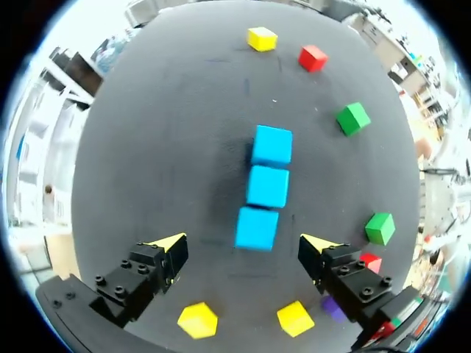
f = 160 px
Operator: Between the green cube located at column 352, row 119 and the end blue cube located at column 255, row 232, which would max() with key set to pixel x return, the green cube located at column 352, row 119 or the end blue cube located at column 255, row 232?
Robot: the green cube
Operator: If you sort the green cube located at column 352, row 119 and the end blue cube located at column 255, row 232 by negative x ascending, which is at index 0, the green cube located at column 352, row 119 or the end blue cube located at column 255, row 232?
Robot: the green cube
Operator: Trimming the image from the top edge downward, which of the green cube located at column 352, row 119 or the end blue cube located at column 255, row 232 stays visible longer?
Robot: the end blue cube
